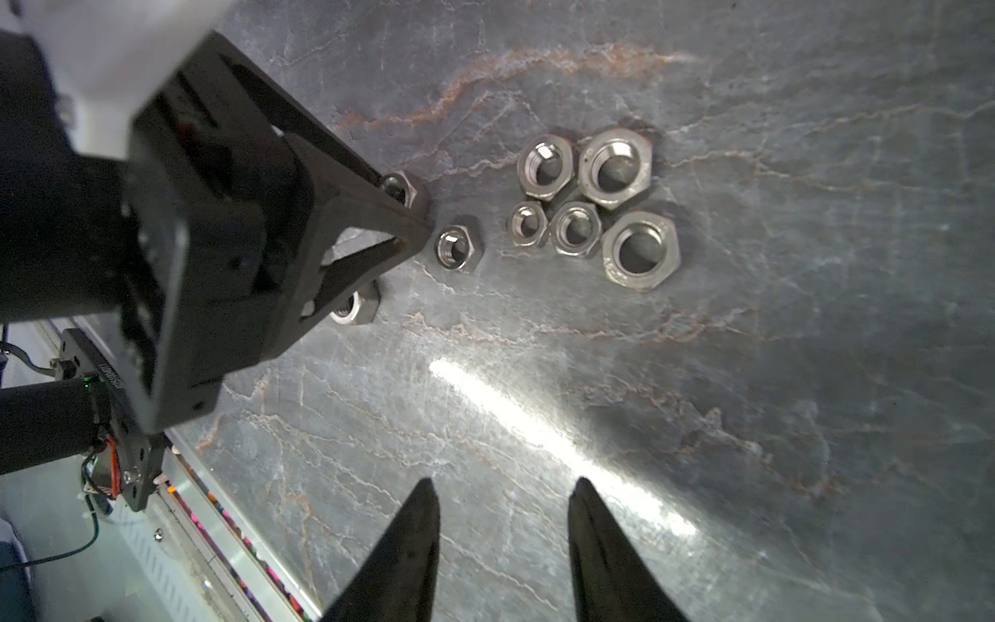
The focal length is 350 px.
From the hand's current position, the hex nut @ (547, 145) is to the right.
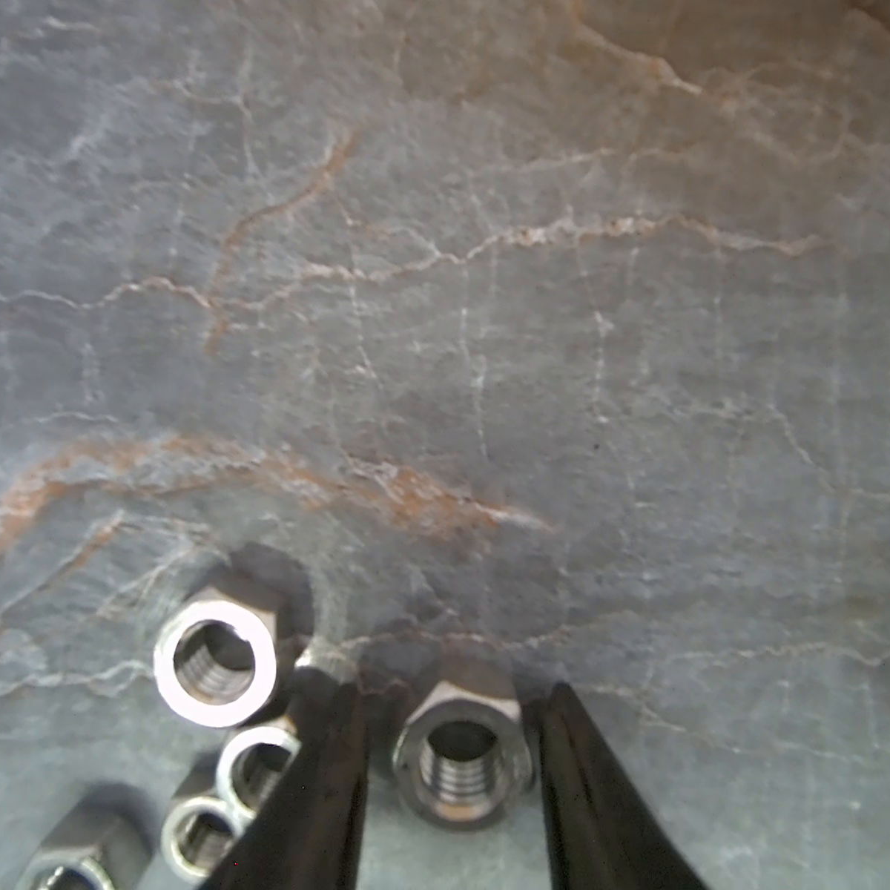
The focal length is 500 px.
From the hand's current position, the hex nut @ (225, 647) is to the left.
